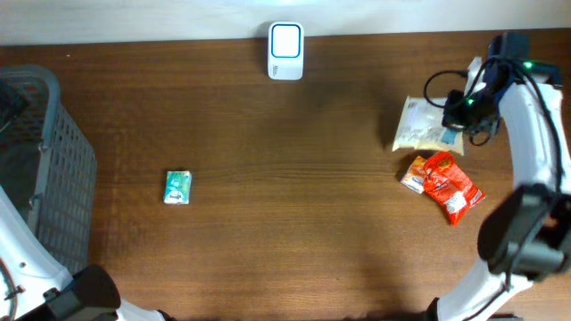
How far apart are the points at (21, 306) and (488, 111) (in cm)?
70.1
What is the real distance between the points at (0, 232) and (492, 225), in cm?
55.2
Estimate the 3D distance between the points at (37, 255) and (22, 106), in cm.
27.1
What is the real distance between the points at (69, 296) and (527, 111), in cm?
58.4
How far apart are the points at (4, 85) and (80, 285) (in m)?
0.332
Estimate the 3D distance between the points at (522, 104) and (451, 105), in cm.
21.1
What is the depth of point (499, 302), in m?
0.577
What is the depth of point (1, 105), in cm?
54.9
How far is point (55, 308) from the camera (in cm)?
39.2
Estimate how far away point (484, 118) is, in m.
0.710
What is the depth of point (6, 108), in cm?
55.2
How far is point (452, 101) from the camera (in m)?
0.759
